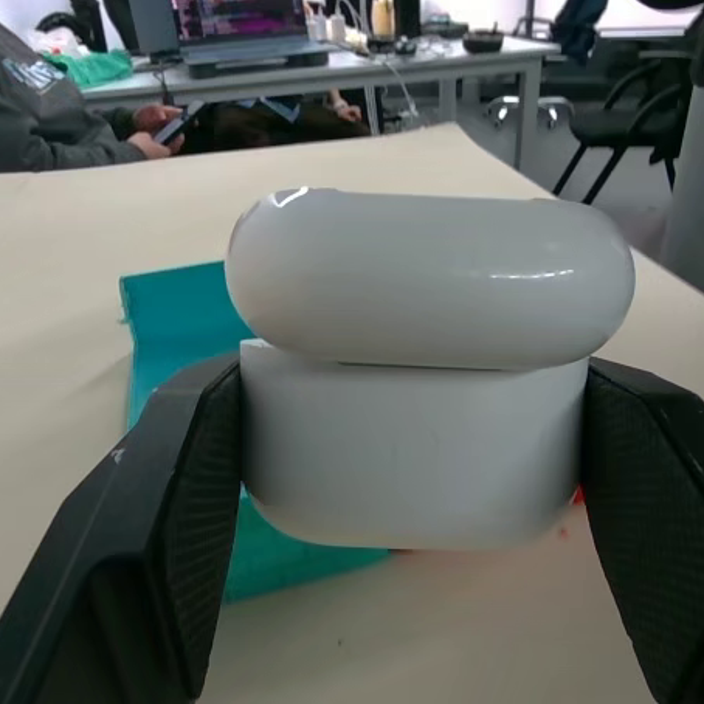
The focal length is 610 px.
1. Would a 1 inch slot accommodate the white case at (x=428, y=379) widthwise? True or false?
False.
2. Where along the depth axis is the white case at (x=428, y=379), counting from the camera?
Approximately 0.083 metres.
